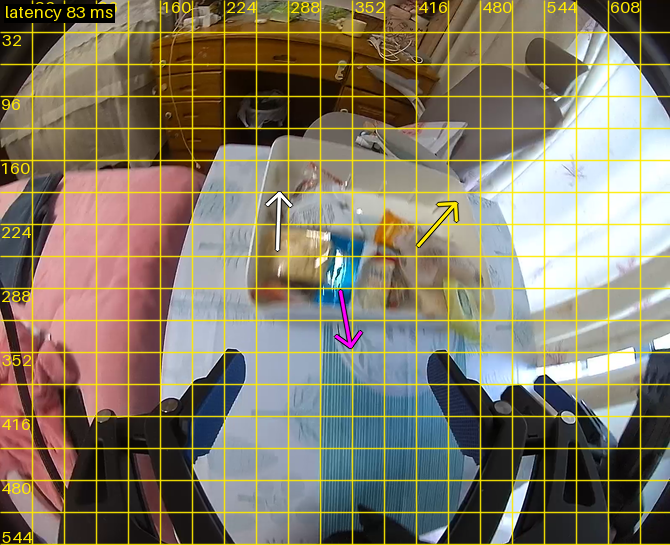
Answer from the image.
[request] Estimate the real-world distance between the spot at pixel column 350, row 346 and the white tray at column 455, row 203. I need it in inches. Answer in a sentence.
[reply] Taking depth into account, the spot at pixel column 350, row 346 and the white tray at column 455, row 203 are 11.6 in apart.
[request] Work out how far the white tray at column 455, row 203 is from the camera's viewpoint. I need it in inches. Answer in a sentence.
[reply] Seen from the camera, the white tray at column 455, row 203 lies at a depth of 15.4 in.
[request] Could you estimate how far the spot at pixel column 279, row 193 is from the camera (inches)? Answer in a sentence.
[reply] The spot at pixel column 279, row 193 has a depth from the camera of 14.6 in.
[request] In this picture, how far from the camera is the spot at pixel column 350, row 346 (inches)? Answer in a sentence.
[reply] Looking through the camera, the spot at pixel column 350, row 346 is about 12.7 in away.
